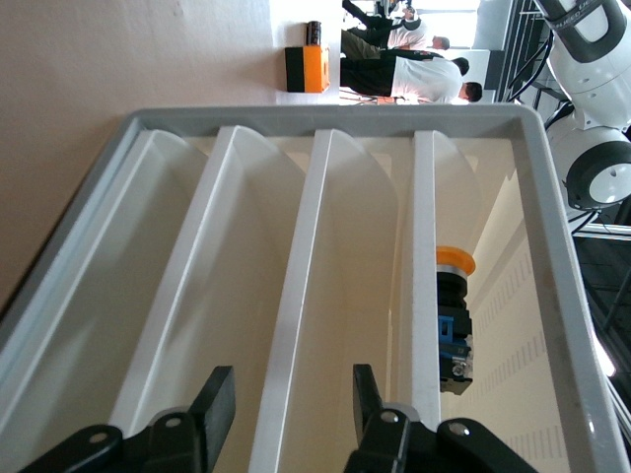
1. distance from camera to pixel (124,426)?
6.6 inches.
2. How far is pixel (491,342) located from pixel (421,393)?
5.3 inches.
3. camera to pixel (491,342) distance pls
10.7 inches.
4. For pixel (437,167) and pixel (421,393), which is farther from the camera?
Pixel (437,167).
5. Camera-to-pixel (212,455) range?
5.0 inches.
